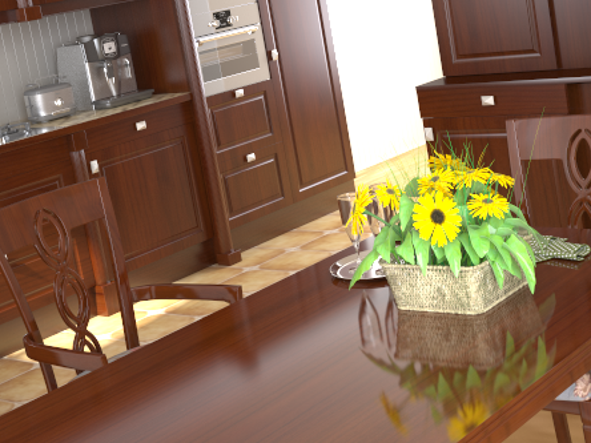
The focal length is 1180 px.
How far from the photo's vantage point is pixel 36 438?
5.65 ft

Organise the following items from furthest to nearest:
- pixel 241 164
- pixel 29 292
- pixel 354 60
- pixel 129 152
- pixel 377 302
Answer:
pixel 354 60 > pixel 241 164 > pixel 129 152 > pixel 29 292 > pixel 377 302

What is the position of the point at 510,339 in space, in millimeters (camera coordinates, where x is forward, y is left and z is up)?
(1745, -318, -175)

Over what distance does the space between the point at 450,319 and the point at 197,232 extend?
3612 mm

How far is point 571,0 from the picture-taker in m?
4.01

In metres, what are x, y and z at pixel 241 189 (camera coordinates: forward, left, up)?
(5.61, 0.25, 0.15)

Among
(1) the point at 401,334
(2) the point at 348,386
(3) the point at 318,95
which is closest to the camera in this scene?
(2) the point at 348,386

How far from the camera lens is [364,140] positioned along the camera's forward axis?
7182 millimetres

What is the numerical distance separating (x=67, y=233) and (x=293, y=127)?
332 centimetres

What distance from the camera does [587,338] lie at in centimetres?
169

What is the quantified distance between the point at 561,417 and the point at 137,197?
2903mm

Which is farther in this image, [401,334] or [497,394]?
[401,334]

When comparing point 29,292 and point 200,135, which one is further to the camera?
point 200,135

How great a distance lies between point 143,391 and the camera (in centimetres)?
182

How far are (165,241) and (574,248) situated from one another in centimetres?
337

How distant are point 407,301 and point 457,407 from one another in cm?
43

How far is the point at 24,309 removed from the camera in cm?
247

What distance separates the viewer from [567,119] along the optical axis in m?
2.42

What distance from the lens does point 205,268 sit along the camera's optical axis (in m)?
5.49

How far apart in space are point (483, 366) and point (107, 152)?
140 inches

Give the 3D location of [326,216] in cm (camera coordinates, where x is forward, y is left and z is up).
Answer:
(608, -16, 3)

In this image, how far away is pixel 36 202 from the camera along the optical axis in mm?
2576

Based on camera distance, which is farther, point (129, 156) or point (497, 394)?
point (129, 156)
